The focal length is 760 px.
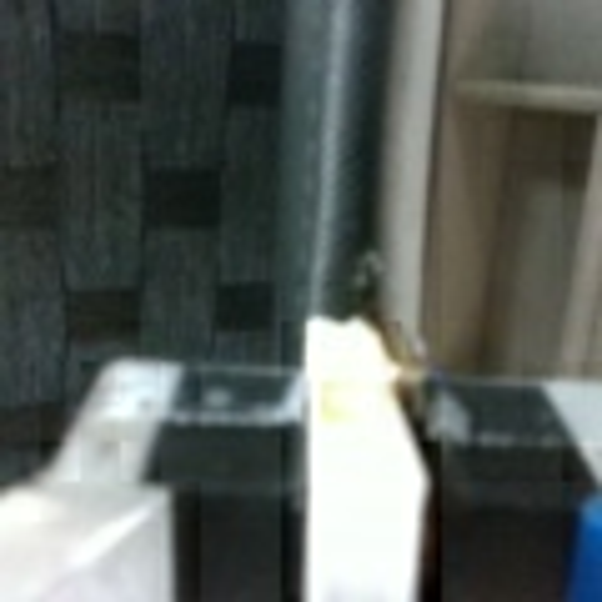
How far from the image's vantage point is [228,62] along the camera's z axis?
34.6cm

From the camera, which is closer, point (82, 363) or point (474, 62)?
point (474, 62)

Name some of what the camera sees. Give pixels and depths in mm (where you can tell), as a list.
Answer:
- dark patterned wall [137, 188]: 357 mm
- white block [358, 479]

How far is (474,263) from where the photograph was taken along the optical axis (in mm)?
361

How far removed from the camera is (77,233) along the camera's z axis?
35.7cm

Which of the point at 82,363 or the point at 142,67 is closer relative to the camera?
the point at 142,67

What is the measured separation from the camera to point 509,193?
13.86 inches

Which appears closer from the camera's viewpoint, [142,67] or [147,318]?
[142,67]

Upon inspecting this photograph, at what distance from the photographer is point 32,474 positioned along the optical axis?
0.404 metres

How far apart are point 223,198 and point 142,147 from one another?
44 millimetres

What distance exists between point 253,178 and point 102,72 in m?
0.082

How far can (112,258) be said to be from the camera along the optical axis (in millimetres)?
368

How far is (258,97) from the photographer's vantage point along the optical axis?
1.167ft

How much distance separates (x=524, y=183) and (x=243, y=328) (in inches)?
6.35

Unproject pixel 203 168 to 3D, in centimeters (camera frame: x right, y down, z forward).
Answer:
(-5.8, -7.5, 36.2)

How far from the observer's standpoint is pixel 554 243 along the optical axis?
0.364 m

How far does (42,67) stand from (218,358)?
165 millimetres

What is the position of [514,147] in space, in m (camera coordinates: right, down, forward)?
(0.085, -0.080, 0.343)
